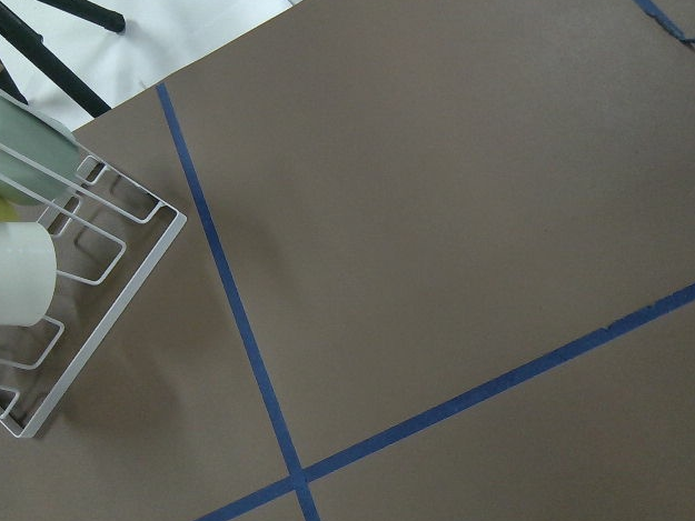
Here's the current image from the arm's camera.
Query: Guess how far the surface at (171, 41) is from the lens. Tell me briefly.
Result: About 0.677m.
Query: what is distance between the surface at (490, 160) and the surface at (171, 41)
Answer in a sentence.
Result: They're about 0.485m apart.
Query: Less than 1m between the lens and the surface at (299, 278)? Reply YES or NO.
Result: YES.
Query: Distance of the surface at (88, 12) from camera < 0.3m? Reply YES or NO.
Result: NO.
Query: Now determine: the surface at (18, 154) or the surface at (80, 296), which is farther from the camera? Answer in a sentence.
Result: The surface at (80, 296) is further away.
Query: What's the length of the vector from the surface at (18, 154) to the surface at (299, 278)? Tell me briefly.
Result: Around 0.213m, point to point.
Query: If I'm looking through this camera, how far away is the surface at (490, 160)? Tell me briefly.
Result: About 0.402m from the camera.
